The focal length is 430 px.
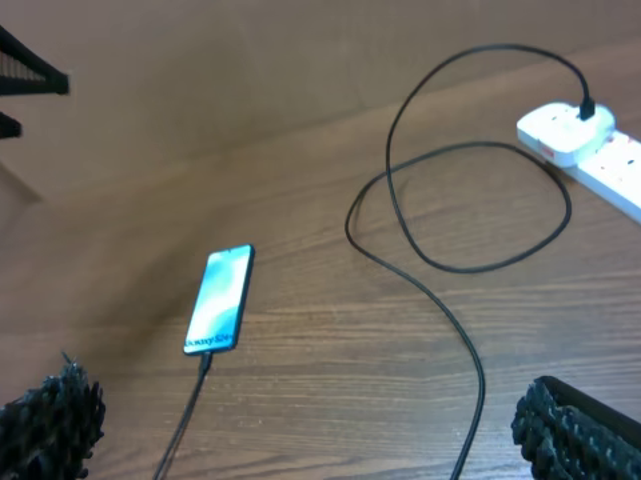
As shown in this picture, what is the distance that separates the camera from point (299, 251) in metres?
0.575

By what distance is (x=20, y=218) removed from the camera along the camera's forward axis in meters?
1.033

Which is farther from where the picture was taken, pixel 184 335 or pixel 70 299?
pixel 70 299

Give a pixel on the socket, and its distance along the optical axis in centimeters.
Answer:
[617,159], 43.6 centimeters

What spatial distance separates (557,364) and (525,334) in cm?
3.6

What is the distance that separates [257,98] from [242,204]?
19.4 centimetres

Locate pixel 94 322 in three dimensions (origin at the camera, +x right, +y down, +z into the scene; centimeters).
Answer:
(-34.5, 12.5, 65.7)

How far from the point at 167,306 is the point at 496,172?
472 mm

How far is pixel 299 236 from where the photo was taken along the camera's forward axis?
0.592 meters

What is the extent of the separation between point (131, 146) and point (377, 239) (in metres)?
0.590

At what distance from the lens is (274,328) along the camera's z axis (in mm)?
510

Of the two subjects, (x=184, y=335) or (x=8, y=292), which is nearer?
(x=184, y=335)

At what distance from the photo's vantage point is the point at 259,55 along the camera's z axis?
68.2 cm

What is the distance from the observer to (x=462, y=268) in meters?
0.460

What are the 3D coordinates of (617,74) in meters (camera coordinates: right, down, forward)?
(0.378, -0.212, 0.547)

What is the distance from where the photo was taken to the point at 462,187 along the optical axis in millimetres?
531

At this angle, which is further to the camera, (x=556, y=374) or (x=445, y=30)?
(x=445, y=30)

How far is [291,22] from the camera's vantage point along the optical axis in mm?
634
